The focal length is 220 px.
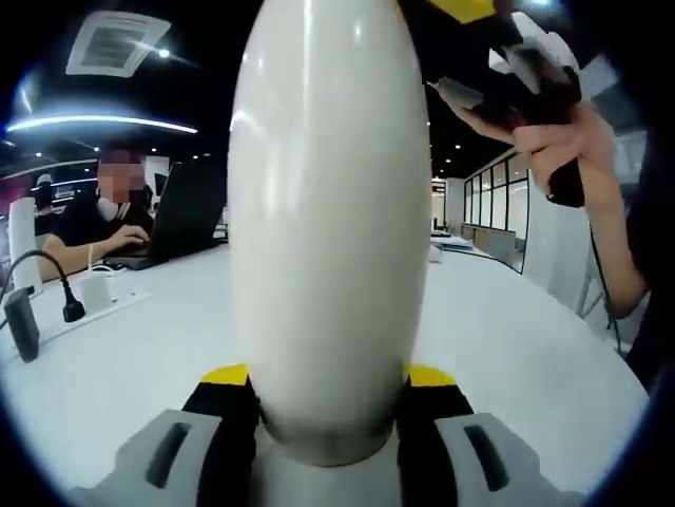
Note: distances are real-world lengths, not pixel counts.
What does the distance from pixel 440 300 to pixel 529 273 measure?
125.03 inches

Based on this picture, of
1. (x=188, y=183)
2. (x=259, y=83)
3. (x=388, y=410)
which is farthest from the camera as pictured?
(x=188, y=183)

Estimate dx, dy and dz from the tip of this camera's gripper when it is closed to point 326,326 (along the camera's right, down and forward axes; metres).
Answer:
(0.000, -0.034, -0.070)

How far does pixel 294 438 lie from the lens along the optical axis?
0.216 ft

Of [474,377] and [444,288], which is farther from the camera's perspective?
[444,288]

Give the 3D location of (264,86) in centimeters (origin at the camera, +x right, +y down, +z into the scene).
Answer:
(-2.0, -4.7, 4.5)

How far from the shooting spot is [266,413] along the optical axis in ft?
0.229

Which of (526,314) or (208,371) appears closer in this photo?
(208,371)

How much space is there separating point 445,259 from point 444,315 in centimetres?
30.2

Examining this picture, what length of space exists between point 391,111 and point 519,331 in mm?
218

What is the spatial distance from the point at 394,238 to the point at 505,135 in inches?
6.01

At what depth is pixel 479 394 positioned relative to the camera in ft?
0.305

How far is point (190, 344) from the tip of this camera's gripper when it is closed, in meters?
0.117

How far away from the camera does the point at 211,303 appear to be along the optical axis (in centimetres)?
22.0

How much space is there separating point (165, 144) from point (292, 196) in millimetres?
5545

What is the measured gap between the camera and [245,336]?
0.212 ft

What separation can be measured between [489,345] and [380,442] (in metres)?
0.125

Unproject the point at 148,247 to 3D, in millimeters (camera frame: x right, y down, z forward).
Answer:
(-434, -27, 369)

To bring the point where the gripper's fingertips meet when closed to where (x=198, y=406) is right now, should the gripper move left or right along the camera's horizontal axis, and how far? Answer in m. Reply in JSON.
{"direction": "left", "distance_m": 0.051}

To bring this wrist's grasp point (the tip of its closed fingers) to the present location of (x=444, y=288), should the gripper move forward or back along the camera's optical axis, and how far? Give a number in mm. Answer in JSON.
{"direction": "forward", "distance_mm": 158}

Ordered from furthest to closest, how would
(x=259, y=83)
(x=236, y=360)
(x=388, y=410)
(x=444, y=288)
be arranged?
(x=444, y=288) → (x=236, y=360) → (x=388, y=410) → (x=259, y=83)

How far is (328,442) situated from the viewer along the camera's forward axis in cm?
6.3

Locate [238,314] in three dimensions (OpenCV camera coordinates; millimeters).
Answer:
(-32, 17, 64)

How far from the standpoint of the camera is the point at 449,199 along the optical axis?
4.775 m

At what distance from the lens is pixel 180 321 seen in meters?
0.172

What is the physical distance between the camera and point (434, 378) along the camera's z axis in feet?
0.283

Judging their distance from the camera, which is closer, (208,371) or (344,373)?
(344,373)
